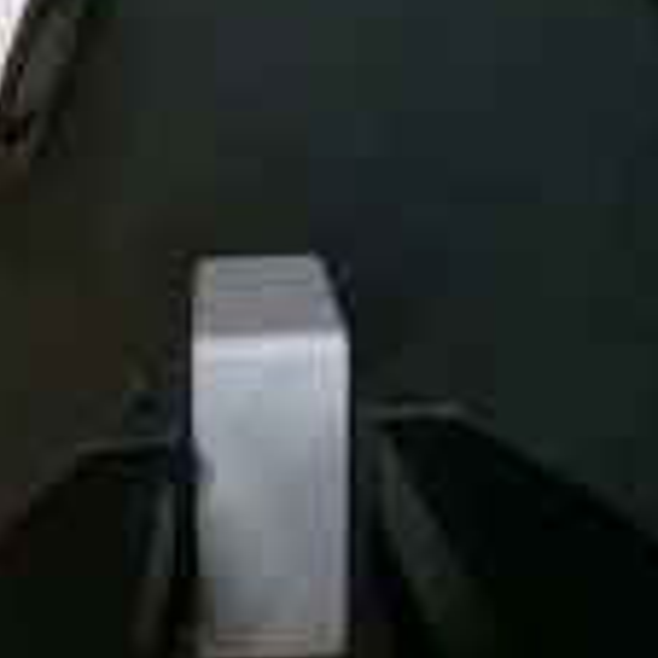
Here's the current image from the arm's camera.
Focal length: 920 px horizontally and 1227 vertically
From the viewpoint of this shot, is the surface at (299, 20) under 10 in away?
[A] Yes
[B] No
[A] Yes
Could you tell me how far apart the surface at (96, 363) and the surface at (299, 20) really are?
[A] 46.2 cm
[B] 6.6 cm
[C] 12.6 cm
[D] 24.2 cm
[B] 6.6 cm
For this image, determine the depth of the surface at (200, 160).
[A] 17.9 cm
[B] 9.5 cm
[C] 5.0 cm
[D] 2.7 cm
[A] 17.9 cm
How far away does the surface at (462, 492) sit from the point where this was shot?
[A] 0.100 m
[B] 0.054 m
[A] 0.100 m
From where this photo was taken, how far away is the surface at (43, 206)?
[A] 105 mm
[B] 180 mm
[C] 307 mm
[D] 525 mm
[B] 180 mm
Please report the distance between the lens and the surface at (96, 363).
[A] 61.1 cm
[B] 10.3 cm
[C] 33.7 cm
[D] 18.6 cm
[D] 18.6 cm
